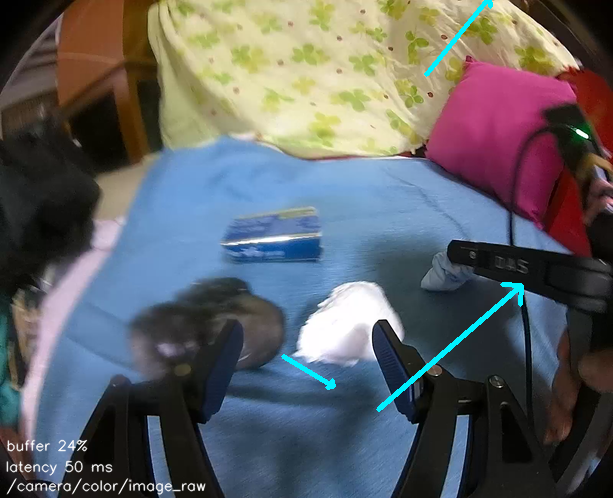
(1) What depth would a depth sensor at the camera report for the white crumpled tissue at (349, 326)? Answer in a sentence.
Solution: The z-distance from the camera to the white crumpled tissue at (349, 326) is 13.9 centimetres.
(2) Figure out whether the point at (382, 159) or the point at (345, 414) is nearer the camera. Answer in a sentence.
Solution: Of the point at (345, 414) and the point at (382, 159), the camera is closer to the point at (345, 414).
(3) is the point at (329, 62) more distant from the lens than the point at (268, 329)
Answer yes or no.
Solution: Yes
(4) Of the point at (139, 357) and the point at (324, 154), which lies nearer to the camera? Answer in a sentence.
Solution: Of the point at (324, 154) and the point at (139, 357), the one nearer the lens is the point at (139, 357).
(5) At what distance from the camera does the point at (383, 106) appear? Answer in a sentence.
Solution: Looking through the camera, the point at (383, 106) is about 61.5 centimetres away.
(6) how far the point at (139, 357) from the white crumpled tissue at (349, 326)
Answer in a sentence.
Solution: The vector from the point at (139, 357) to the white crumpled tissue at (349, 326) has a length of 14.3 centimetres.
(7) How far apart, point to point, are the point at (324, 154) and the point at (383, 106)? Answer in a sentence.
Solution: Taking depth into account, the point at (324, 154) and the point at (383, 106) are 31.4 centimetres apart.
